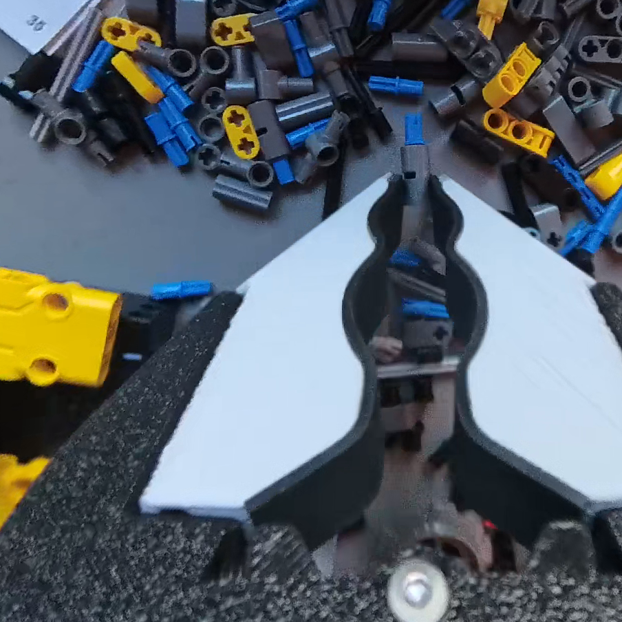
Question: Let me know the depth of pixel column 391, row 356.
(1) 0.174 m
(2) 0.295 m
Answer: 1

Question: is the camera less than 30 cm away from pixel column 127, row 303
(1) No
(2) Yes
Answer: 2

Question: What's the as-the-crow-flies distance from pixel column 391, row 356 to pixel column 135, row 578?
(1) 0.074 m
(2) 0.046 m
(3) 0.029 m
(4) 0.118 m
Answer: 4

